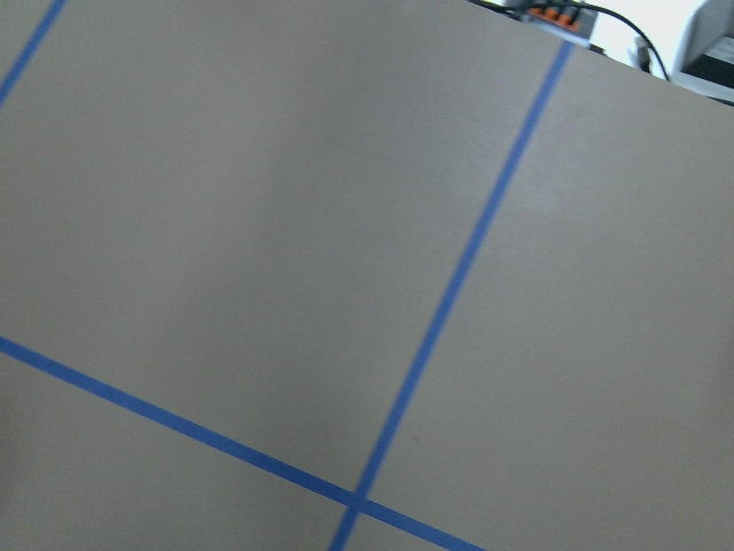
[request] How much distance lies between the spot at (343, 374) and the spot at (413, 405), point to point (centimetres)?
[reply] Around 5.6 centimetres.
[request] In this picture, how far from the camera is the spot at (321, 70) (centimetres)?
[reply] 42.6 centimetres from the camera.
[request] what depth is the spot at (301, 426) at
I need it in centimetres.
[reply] Around 38.6 centimetres.
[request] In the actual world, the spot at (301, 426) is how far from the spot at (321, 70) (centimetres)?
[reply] Roughly 27.8 centimetres in a straight line.
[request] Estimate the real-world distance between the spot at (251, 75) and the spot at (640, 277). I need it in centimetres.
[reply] I get 34.4 centimetres.
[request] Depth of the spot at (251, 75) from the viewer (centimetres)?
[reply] The spot at (251, 75) sits about 42.4 centimetres away.
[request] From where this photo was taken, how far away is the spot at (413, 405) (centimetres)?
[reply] It's about 39.0 centimetres away.
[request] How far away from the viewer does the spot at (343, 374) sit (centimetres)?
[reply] It's 39.2 centimetres away.
